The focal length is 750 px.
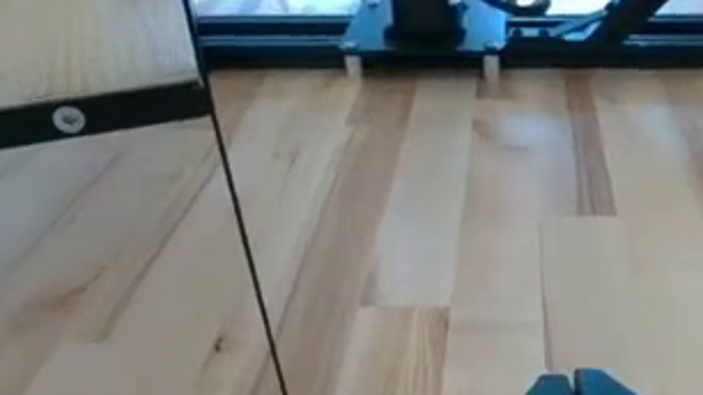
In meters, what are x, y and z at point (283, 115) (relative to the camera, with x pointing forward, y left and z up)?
(0.547, 0.044, 0.055)

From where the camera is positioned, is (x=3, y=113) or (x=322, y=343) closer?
(x=3, y=113)

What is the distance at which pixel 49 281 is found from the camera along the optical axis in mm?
404

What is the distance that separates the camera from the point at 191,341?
13.80 inches

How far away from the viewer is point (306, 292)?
37.1 cm

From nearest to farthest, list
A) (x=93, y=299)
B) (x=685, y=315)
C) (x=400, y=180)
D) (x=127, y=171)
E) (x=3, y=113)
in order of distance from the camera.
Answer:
(x=3, y=113)
(x=685, y=315)
(x=93, y=299)
(x=400, y=180)
(x=127, y=171)

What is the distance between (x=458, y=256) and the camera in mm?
380

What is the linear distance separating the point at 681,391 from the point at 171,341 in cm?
22.6

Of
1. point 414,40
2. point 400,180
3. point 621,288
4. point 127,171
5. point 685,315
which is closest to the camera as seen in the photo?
point 685,315

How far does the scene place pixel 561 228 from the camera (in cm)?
39.1

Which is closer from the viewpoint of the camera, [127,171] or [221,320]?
[221,320]

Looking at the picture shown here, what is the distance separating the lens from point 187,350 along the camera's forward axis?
1.131 ft

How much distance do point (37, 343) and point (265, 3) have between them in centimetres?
43.7

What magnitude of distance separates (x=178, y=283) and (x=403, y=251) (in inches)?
4.42

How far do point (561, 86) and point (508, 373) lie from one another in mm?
303

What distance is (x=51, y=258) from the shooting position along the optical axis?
0.423 metres

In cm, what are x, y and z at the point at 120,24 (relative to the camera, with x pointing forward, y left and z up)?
(26.6, 7.2, 5.5)

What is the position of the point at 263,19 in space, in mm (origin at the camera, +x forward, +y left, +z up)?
(677, 71, 149)

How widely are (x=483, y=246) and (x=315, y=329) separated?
0.327 feet

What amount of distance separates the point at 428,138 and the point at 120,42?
0.273 metres

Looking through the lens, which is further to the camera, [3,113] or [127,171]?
[127,171]

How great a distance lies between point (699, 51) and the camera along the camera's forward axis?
546 millimetres

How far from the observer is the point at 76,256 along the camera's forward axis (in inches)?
16.56
